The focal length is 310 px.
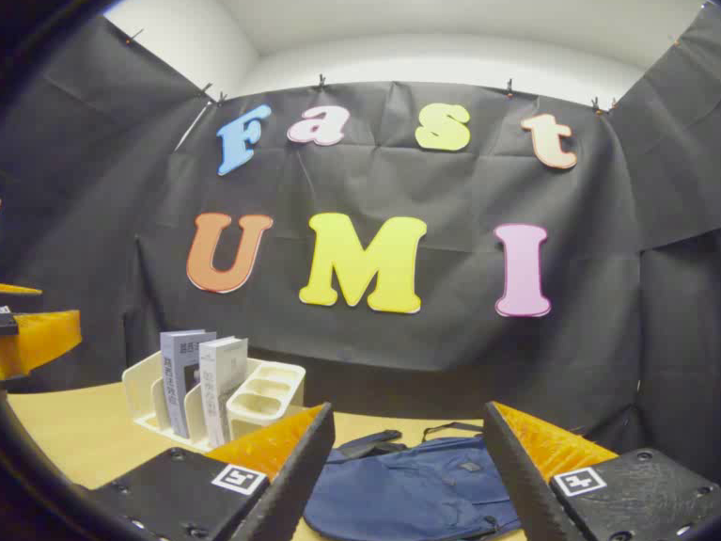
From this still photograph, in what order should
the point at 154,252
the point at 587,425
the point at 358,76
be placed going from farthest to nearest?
the point at 358,76
the point at 154,252
the point at 587,425

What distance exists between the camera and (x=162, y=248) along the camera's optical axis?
3.043 feet

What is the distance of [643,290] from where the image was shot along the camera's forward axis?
2.058ft

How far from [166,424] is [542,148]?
1403mm

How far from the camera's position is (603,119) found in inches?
31.57

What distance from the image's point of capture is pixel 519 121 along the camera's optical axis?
0.943 meters

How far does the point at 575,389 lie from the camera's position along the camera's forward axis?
67.3 centimetres

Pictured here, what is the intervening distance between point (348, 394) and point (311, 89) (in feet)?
4.365

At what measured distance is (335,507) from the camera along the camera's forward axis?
11.89 inches

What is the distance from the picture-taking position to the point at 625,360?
0.621m

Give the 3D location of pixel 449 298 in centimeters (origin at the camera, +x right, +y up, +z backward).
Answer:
(24.4, -8.5, -81.9)

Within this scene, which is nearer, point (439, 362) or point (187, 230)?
point (439, 362)

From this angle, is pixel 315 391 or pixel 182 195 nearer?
pixel 315 391

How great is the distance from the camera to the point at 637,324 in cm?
62.7

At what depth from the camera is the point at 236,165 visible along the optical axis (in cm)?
103.1

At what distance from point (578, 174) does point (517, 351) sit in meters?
0.699

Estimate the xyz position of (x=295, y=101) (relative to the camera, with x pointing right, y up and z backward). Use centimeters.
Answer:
(-29.8, 80.5, -110.1)

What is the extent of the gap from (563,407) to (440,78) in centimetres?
149.7

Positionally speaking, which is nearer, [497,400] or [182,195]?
[497,400]

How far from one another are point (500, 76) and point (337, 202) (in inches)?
39.63

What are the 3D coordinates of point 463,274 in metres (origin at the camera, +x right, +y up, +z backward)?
(0.287, -0.008, -0.829)

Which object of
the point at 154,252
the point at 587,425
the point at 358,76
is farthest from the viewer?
the point at 358,76

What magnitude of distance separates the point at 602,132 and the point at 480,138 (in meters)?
0.503
